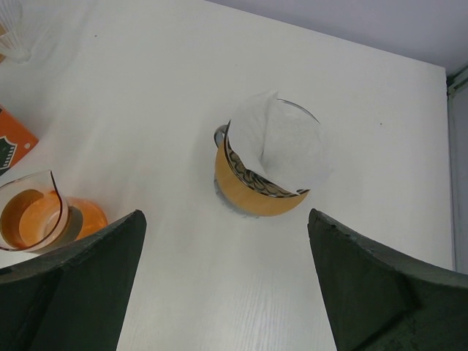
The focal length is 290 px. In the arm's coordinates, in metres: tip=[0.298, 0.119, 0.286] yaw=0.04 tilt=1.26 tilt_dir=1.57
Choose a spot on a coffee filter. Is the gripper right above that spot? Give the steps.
Coffee filter: pixel (281, 146)
Going straight down, the gripper lands at: (207, 266)
Error right in the image ≈ 0.075 m
Error up in the image ≈ 0.116 m
Image right, in the arm's axes = (cos(yaw), sin(yaw)) = (cos(0.04), sin(0.04)) = (0.999, 0.040)
Image up, in the arm's axes = (-sin(yaw), cos(yaw)) = (-0.040, 0.999)
Move = error right · image right + error up · image up = 0.075 · (0.999, 0.040) + 0.116 · (-0.040, 0.999) = (0.070, 0.119) m
New position = tip + move = (0.298, 0.119) + (0.070, 0.119) = (0.368, 0.238) m
Length of the move = √(0.070² + 0.119²) = 0.138 m
Lined up (within 0.02 m)? 0.138 ≥ 0.02, so no
